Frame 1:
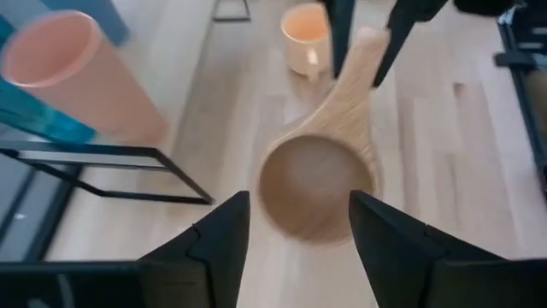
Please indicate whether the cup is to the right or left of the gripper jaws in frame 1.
Left
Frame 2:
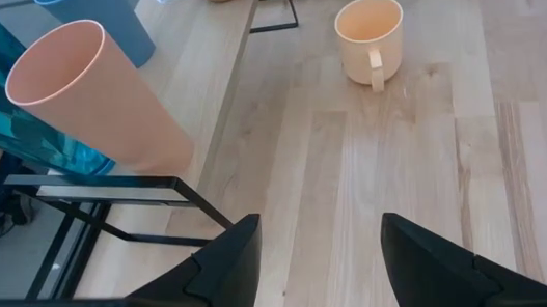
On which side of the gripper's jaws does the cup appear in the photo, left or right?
Right
